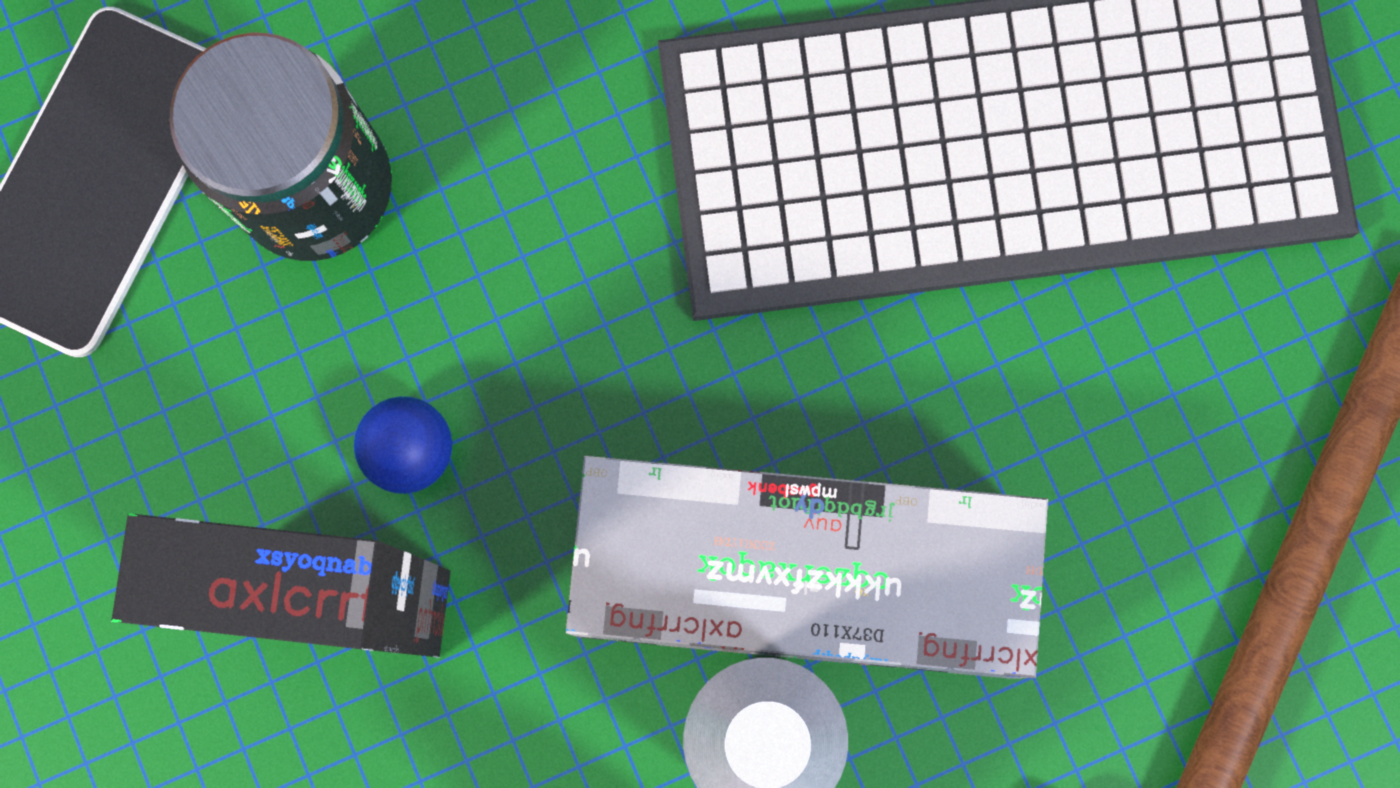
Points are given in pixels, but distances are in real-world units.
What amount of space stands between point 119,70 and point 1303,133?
21.29 inches

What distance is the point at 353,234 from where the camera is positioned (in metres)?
0.868

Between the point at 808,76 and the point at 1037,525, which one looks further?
the point at 808,76

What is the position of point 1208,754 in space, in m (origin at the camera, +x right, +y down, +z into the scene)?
(0.216, 0.153, 0.826)

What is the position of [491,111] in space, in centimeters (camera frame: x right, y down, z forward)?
(-9.6, -13.1, 89.9)

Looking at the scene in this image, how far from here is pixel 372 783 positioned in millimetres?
854

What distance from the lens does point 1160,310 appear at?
2.883ft

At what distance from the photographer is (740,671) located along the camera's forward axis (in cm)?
73.0

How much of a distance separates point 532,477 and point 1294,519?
33.6 centimetres

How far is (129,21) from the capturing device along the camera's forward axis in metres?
0.900

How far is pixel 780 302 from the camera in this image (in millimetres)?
869

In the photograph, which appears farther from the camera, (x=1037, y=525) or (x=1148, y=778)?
(x=1148, y=778)

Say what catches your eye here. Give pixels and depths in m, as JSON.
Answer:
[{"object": "jar", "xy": [280, 146], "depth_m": 0.779}, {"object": "phone", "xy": [92, 183], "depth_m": 0.889}]

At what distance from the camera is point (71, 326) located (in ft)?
2.884

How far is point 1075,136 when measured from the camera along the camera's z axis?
87.4 centimetres

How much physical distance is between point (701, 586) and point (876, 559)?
0.236 feet

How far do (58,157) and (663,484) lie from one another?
32.9 cm

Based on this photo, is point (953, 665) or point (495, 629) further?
point (495, 629)
